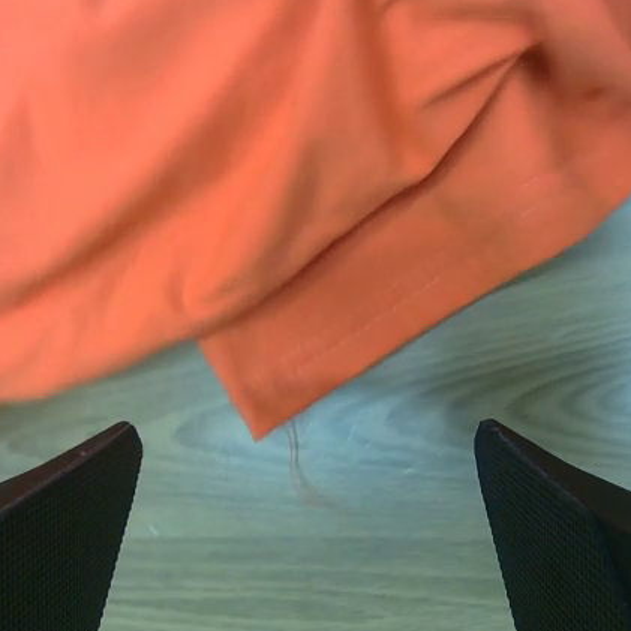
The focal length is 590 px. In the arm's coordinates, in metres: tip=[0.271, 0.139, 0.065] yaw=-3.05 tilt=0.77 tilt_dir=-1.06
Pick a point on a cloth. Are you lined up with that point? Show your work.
Cloth: at (95, 180)
Where the gripper would land if lowered straight down: (366, 388)
Offset right in the image ≈ -0.083 m
Offset up in the image ≈ 0.068 m
Image right, in the arm's axes = (cos(yaw), sin(yaw)) = (cos(-3.05), sin(-3.05)) = (-0.996, -0.091)
Image up, in the arm's axes = (-sin(yaw), cos(yaw)) = (0.091, -0.996)
Move = offset right × image right + offset up × image up = -0.083 × (-0.996, -0.091) + 0.068 × (0.091, -0.996) = (0.089, -0.060) m
New position = tip + move = (0.271, 0.139) + (0.089, -0.060) = (0.360, 0.079) m
Distance to move = √(0.089² + (-0.060)²) = 0.107 m
Lined up (within 0.02 m)? 0.107 ≥ 0.02, so no
